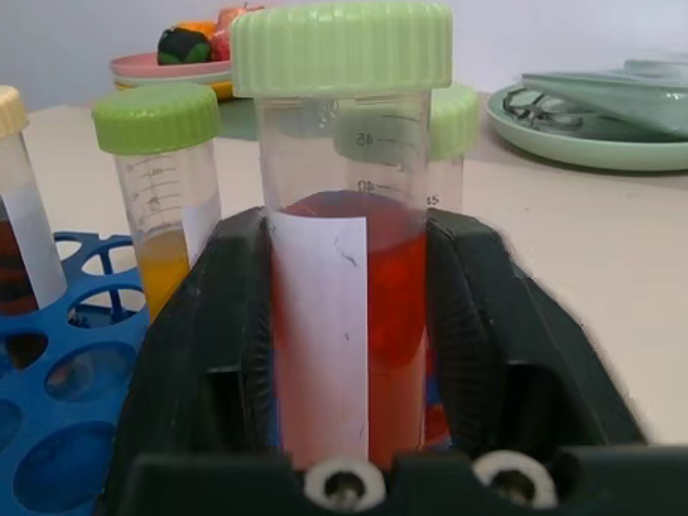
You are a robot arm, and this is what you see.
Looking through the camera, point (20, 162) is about 18.4cm away.
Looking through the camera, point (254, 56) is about 7.9cm away.
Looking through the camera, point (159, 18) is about 73.2cm away.
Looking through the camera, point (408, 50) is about 7.7cm away.
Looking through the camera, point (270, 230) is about 9.2cm away.
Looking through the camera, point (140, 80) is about 59.6cm away.
